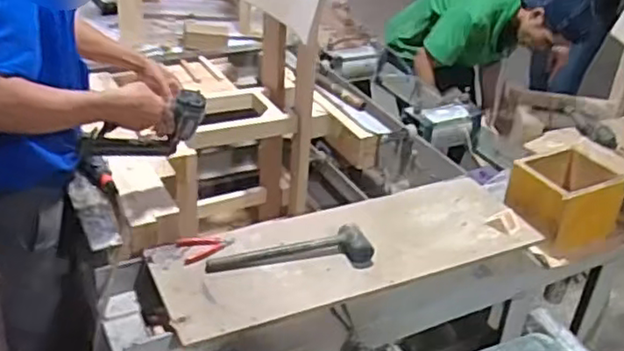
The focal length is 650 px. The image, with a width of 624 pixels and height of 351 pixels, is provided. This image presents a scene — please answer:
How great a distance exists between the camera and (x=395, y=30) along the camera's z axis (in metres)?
2.332

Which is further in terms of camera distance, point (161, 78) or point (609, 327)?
point (609, 327)

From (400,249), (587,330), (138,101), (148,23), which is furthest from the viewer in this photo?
(148,23)

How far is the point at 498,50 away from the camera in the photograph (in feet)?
7.060

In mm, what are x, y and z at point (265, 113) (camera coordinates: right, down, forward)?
(-127, -170, 1802)

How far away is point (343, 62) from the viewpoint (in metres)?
2.121

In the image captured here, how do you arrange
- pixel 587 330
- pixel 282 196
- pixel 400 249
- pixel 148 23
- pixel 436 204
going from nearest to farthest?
pixel 400 249 < pixel 436 204 < pixel 587 330 < pixel 282 196 < pixel 148 23

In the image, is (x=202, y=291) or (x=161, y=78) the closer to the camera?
(x=202, y=291)

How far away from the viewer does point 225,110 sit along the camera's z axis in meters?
1.911

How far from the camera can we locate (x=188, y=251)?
129.1 centimetres

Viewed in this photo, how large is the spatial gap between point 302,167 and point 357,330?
66.9 centimetres

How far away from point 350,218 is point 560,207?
0.453m

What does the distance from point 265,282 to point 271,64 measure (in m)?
0.801

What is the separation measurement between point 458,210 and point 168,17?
142.6cm

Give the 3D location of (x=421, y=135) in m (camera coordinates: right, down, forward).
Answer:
(0.293, -0.107, 1.758)

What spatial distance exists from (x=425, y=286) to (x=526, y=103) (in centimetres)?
122.9

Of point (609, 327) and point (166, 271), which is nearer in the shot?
point (166, 271)

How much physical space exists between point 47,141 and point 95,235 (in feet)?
0.768

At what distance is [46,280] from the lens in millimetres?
1422

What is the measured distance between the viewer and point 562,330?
4.245ft

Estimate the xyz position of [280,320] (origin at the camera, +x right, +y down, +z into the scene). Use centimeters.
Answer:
(-5.8, 26.3, 118.5)

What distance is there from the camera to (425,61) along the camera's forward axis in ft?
6.990

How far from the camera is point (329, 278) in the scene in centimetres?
125.1
